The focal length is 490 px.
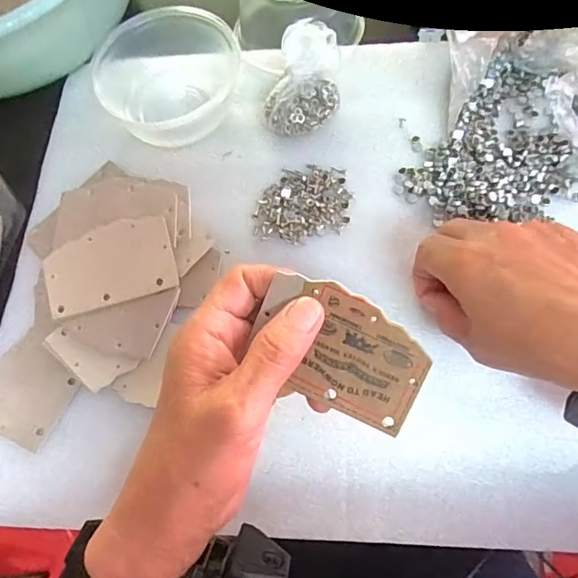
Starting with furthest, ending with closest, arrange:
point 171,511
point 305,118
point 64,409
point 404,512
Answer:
1. point 305,118
2. point 64,409
3. point 404,512
4. point 171,511

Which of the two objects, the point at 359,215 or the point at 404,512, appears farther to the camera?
the point at 359,215

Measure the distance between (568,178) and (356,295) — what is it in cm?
21.2

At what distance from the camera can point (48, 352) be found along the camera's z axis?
0.327m

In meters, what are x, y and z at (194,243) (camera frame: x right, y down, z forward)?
(-0.066, -0.032, 0.346)

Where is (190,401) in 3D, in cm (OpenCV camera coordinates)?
(-4.2, 4.8, 21.0)

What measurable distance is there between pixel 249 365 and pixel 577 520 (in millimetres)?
211

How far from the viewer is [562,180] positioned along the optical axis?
1.129 feet

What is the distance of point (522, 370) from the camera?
235 mm

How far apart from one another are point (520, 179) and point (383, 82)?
0.133 m

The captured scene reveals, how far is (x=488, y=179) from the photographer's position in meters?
0.342

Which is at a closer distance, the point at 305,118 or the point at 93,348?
the point at 93,348

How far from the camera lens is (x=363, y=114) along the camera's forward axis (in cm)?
38.7

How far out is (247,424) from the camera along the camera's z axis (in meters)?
0.203

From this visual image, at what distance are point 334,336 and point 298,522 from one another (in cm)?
12.4

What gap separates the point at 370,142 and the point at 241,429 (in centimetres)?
25.8

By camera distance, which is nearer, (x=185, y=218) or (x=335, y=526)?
(x=335, y=526)

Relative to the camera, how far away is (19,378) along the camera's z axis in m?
0.326

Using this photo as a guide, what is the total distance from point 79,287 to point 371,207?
20.8 cm

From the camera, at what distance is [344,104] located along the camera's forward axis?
39.1 centimetres

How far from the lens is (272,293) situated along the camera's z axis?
0.782 ft

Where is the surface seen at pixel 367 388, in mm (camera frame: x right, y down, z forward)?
(37, 47, 236)

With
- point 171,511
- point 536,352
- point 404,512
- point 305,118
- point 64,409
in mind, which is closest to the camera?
point 171,511
